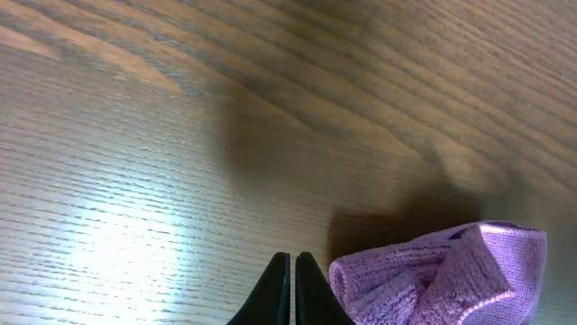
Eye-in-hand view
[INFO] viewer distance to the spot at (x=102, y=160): 15.5 centimeters
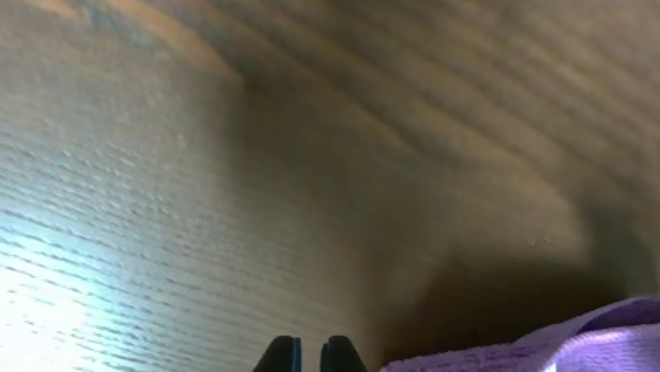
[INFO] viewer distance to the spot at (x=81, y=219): 19.0 centimeters
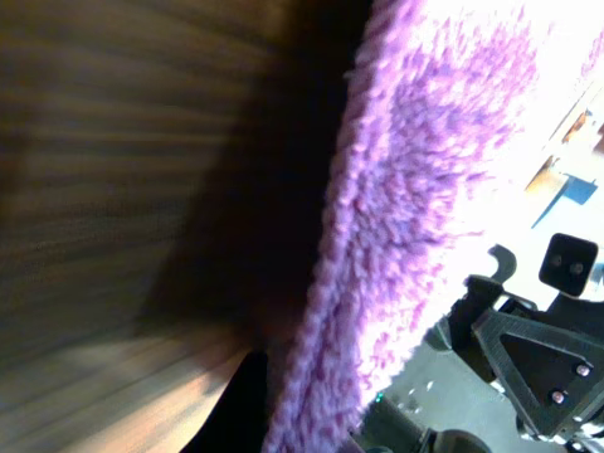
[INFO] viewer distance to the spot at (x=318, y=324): 7.6 centimeters
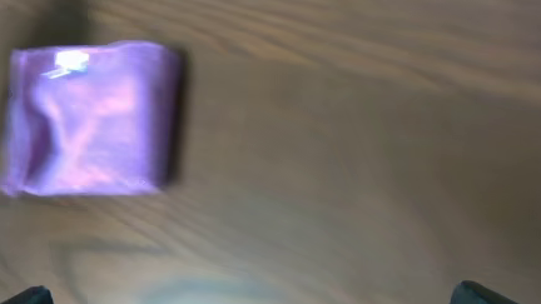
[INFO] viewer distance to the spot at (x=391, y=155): 29.5 centimeters
